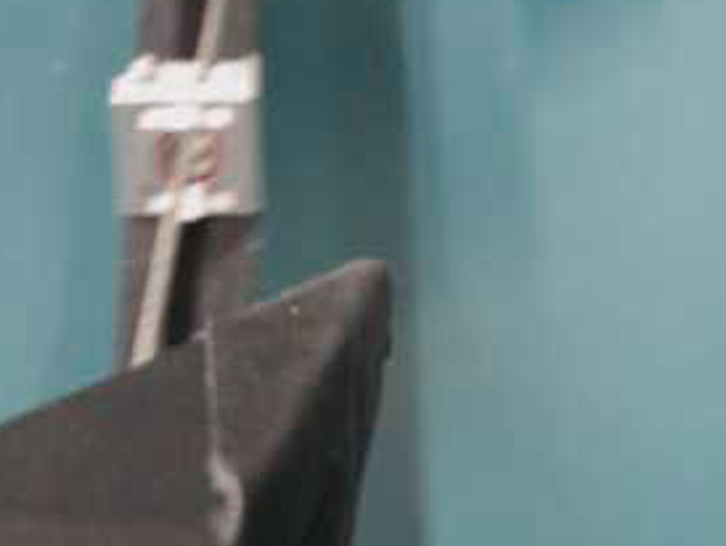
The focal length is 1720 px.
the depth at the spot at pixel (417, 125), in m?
0.317
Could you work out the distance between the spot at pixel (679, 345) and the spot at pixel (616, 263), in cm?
1.9
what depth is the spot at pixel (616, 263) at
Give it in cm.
30.2
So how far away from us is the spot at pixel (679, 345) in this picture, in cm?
29.4
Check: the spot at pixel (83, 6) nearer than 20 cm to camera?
nope
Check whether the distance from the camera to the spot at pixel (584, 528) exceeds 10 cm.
yep
